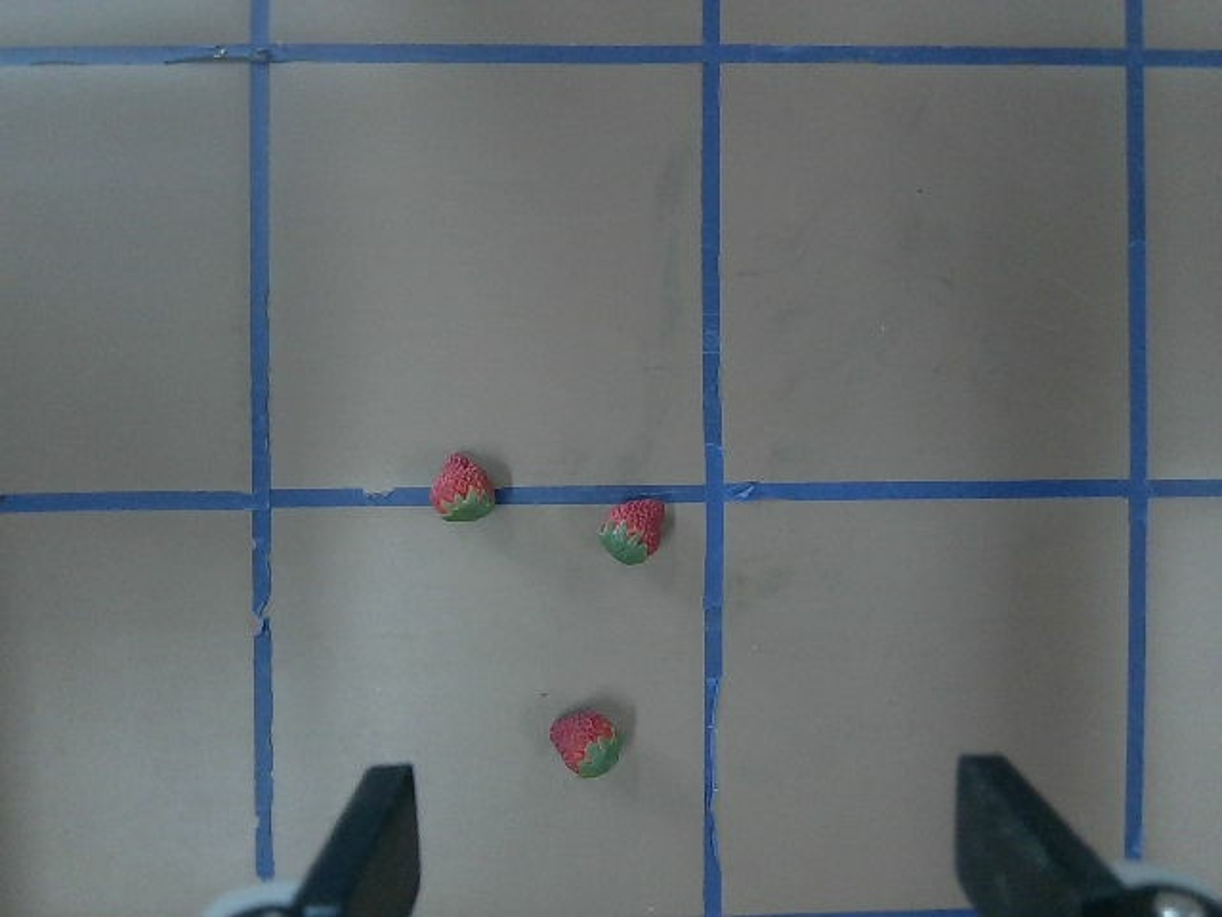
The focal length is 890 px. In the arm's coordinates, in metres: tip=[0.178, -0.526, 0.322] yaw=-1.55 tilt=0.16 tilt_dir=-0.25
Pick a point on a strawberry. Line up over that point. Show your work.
Strawberry: at (464, 497)
Spot straight below the gripper: (619, 596)
Gap right in the image ≈ -0.079 m
Gap up in the image ≈ 0.056 m
Image right, in the arm's axes = (cos(yaw), sin(yaw)) = (cos(-1.55), sin(-1.55)) = (0.021, -1.000)
Image up, in the arm's axes = (-sin(yaw), cos(yaw)) = (1.000, 0.021)
Move = gap right × image right + gap up × image up = -0.079 × (0.021, -1.000) + 0.056 × (1.000, 0.021) = (0.054, 0.080) m
New position = tip + move = (0.178, -0.526) + (0.054, 0.080) = (0.232, -0.446) m
Length of the move = √(0.054² + 0.080²) = 0.097 m
Lined up to begin with (within 0.02 m)? 0.097 ≥ 0.02, so no
